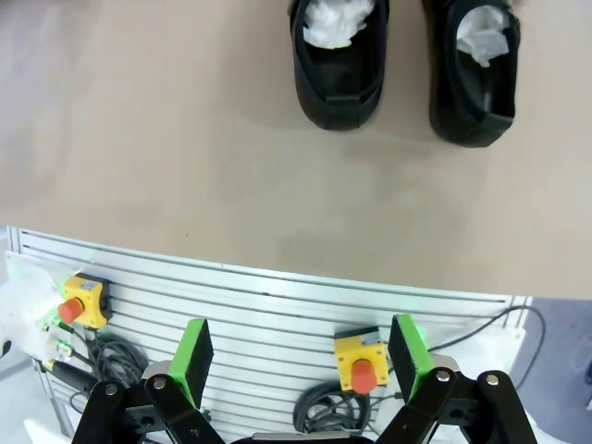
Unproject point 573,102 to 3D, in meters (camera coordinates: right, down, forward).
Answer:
(0.330, -0.150, 0.278)

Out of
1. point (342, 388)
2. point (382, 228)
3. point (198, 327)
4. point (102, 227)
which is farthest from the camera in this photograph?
point (342, 388)

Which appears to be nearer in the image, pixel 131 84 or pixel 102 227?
pixel 131 84

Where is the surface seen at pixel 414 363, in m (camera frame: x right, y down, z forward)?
(0.040, 0.045, 0.102)

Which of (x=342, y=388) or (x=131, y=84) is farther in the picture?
(x=342, y=388)

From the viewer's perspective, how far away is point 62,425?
649 millimetres

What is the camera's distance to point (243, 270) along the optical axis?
0.505 meters

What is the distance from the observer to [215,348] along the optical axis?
0.544 m

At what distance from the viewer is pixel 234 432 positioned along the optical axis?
1.941 ft

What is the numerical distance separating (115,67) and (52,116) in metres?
0.116

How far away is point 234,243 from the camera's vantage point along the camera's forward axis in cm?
35.4

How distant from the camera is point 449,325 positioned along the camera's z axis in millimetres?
494

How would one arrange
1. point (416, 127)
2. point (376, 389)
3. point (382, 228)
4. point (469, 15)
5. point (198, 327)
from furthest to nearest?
point (376, 389) > point (382, 228) > point (416, 127) > point (469, 15) > point (198, 327)

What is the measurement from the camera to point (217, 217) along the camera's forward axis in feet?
1.146

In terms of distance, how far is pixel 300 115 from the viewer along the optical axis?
31.7cm

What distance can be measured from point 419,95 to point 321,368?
44.3 centimetres

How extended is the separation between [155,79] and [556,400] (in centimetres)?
228.4

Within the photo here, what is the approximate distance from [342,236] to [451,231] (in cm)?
11.8

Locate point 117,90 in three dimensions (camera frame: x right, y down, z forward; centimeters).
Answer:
(-20.4, -15.8, 32.4)

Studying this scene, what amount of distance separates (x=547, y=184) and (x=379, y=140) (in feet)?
0.683

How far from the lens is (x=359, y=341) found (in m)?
0.475

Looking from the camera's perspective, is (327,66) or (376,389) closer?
(327,66)

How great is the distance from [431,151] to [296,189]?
142mm
